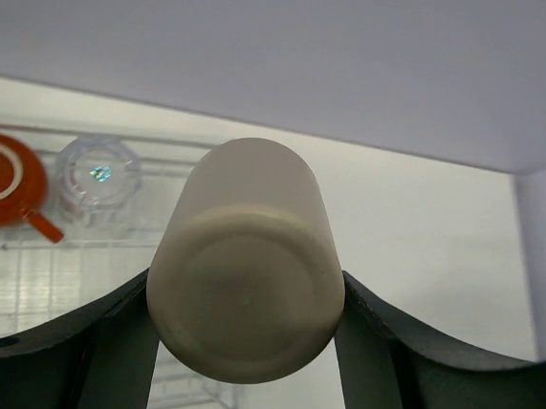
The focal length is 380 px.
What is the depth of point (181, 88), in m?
0.433
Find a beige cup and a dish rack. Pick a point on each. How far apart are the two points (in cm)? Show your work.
Beige cup: at (245, 287), depth ≈ 10.5 cm
Dish rack: at (22, 281), depth ≈ 37.7 cm
Gap across the image ≈ 24.3 cm
Depth gap = 37.7 - 10.5 = 27.2 cm
Total distance = sqrt(gap across the image^2 + depth gap^2) = sqrt(24.3^2 + 27.2^2) = 36.5 cm
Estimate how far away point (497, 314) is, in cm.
67.2
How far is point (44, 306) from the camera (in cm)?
38.1
